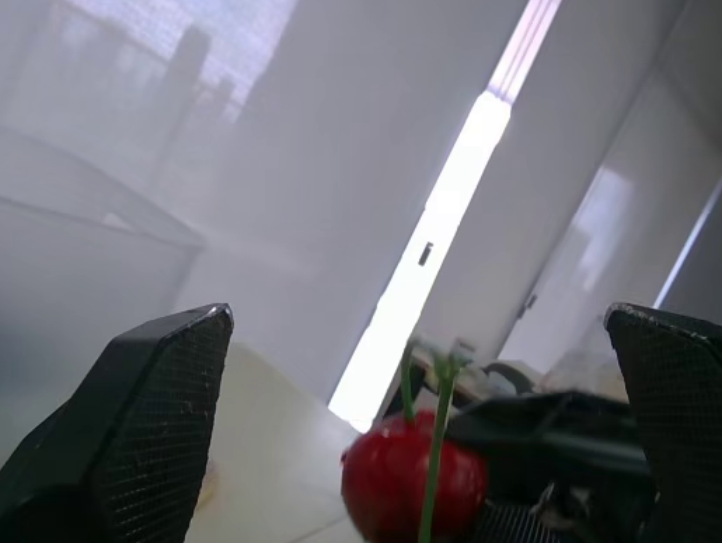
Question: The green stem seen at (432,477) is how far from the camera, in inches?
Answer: about 4.2 inches

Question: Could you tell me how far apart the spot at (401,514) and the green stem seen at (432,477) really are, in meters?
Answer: about 0.009 meters

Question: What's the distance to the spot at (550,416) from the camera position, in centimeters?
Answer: about 13.6 centimeters

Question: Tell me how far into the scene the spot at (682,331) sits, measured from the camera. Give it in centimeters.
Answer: about 7.8 centimeters

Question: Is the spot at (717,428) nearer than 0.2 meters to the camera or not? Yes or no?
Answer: yes

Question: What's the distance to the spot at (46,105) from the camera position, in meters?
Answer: about 0.691 meters

